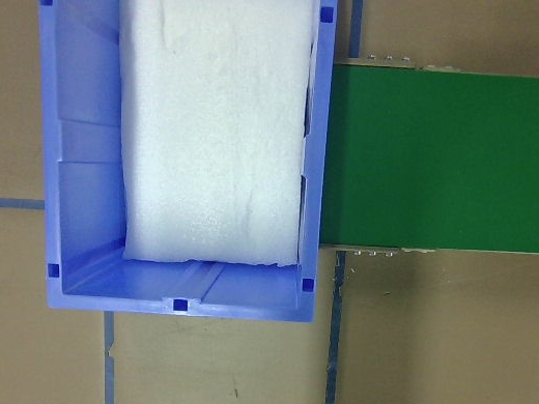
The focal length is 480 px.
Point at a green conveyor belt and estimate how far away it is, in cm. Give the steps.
Location: (445, 160)
Edge pixels: (472, 249), (479, 75)
Apparent size = √((479 − 472)² + (249 − 75)²) = 174 px
Actual size ≈ 14.6 cm
Distance = focal length × actual size ÷ apparent size = 480 × 14.6 ÷ 174 = 40.3 cm
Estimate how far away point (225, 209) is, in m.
0.46
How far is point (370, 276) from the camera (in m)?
0.50
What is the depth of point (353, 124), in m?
0.40
